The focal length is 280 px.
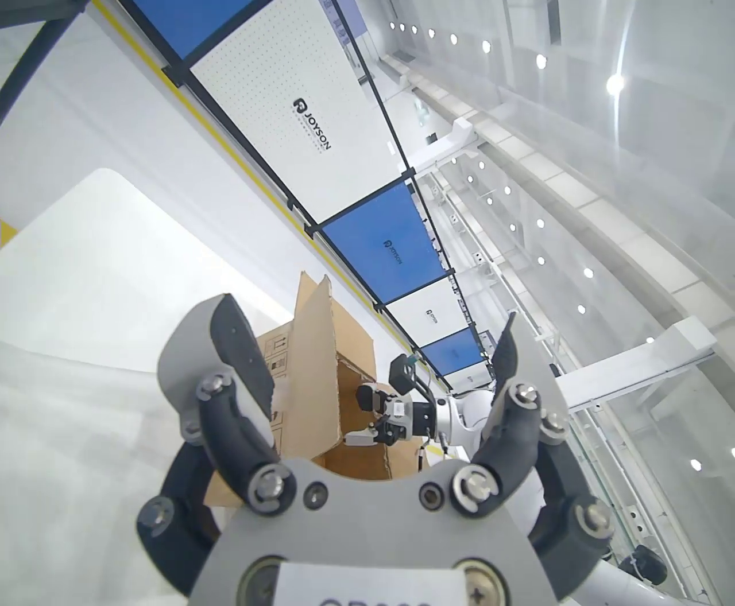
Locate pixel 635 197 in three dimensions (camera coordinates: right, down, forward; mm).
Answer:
(5239, -2129, 5153)

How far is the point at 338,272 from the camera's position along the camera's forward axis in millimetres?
3015

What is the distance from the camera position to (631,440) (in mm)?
6606

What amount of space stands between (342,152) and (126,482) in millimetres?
2446

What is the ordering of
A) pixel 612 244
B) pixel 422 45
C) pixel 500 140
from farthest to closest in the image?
pixel 422 45, pixel 500 140, pixel 612 244

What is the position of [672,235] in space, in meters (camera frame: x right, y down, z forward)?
(5.733, -1.310, 4.831)

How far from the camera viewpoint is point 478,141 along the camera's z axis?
754.3cm

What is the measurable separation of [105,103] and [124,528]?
1.772m

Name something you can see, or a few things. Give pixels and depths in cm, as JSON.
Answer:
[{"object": "ceiling", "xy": [574, 143], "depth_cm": 572.5}]

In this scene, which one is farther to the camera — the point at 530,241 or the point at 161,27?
the point at 530,241

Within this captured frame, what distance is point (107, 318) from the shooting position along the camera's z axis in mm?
349

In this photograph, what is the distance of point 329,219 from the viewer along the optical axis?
268.6 cm

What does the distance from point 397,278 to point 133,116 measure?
2.694 metres

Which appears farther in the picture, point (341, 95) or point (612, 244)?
point (612, 244)

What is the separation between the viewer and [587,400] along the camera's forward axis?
594.6cm

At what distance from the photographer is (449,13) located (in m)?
6.521

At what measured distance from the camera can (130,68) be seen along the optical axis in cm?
136.9

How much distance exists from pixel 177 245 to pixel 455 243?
323.08 inches
